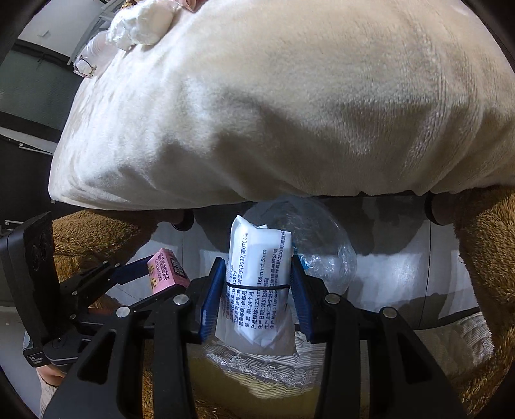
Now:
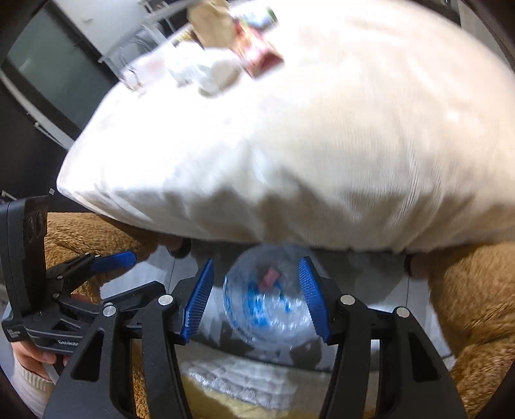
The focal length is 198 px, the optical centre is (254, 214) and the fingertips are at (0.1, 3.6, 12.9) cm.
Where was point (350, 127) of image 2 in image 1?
[319, 13]
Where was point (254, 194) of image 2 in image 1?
[202, 139]
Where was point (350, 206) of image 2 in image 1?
[347, 129]
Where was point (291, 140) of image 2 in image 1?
[232, 50]
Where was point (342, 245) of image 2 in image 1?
[350, 190]
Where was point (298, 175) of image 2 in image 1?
[251, 93]
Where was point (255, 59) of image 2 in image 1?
out of view
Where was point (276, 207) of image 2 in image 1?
[239, 150]
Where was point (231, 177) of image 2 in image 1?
[169, 125]
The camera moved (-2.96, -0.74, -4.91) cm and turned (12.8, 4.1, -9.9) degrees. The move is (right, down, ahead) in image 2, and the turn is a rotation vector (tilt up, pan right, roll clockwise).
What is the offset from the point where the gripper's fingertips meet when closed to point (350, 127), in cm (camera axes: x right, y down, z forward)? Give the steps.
In image 1: (319, 13)
Lens distortion: too large to triangulate
Depth by eye ≈ 11.5 cm
Right of the camera ≈ 6.6 cm
Down from the camera ≈ -5.9 cm
From the fingertips = (right, down, depth) − fingertips = (6.6, -5.9, 11.5) − (0.1, 3.6, 12.9) = (6.5, -9.5, -1.4) cm
Between the fingers? no
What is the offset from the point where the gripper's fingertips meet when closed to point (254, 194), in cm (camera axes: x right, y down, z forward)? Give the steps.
In image 1: (202, 139)
Lens distortion: small
Without the rotation = (202, 139) rotated by (-12.8, -4.1, 9.9) degrees = (200, 177)
Disparity in x = 200 − 254 = -54 px
Pixels from centre = 200 − 254 = -54 px
Depth = (focal length × move right − pixels from centre × move ahead) ÷ disparity = (198 × (-2.96) − (-54) × (-4.91)) ÷ (-54) = (-586.08 − 265.14) ÷ (-54) = -851.22 ÷ (-54) = 15.8 cm
Right of the camera = (x − centre x) × depth ÷ focal length = (254 − 254) × 15.8 ÷ 198 = 0.0 cm
Down from the camera = (y − centre y) × depth ÷ focal length = (194 − 214) × 15.8 ÷ 198 = -1.6 cm
From the fingertips = (right, down, depth) − fingertips = (0.0, -1.6, 15.8) − (0.1, 3.6, 12.9) = (-0.1, -5.2, 2.9) cm
Between the fingers? no
